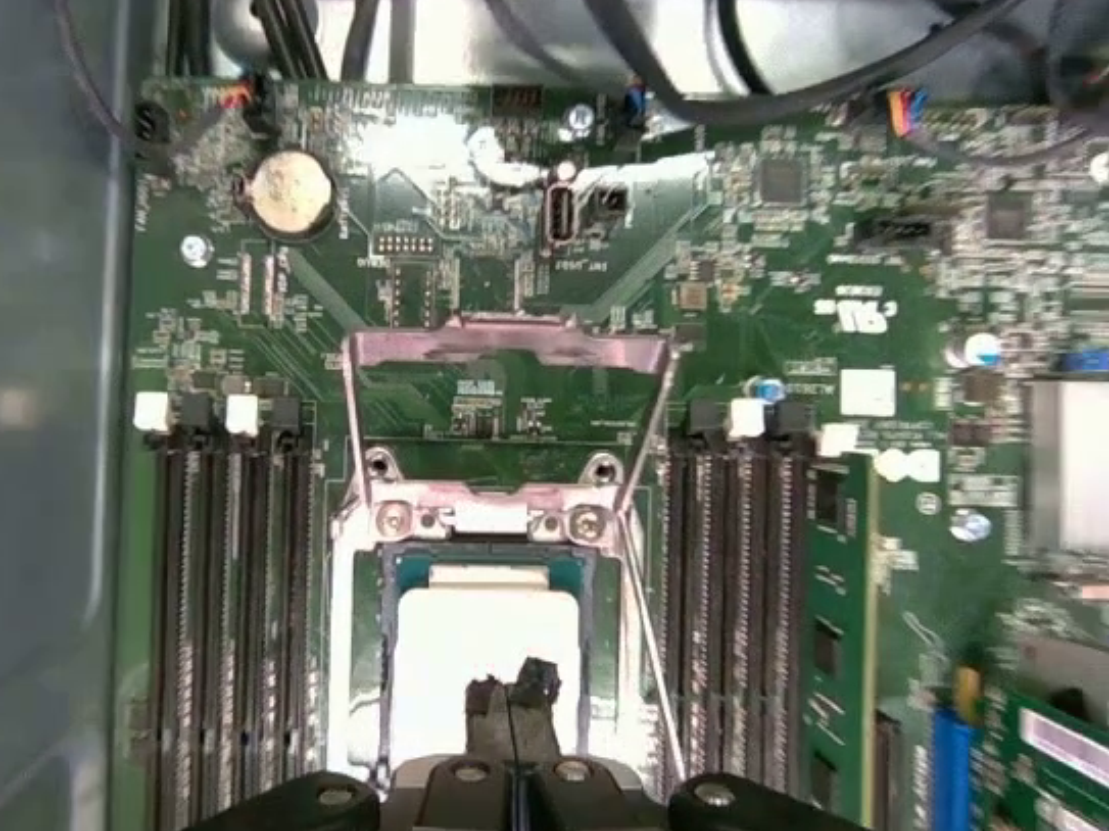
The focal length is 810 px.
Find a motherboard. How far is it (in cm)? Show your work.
Pixel: (699, 419)
Edges: (125, 467), (1101, 467)
Span in the image = 1101 − 125 = 976 px
Real span ≈ 23.8 cm
Depth = focal length × real span ÷ span in the image = 810 × 23.8 ÷ 976 = 19.8 cm
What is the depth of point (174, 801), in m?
0.196
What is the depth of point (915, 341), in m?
0.205
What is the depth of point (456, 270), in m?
0.204
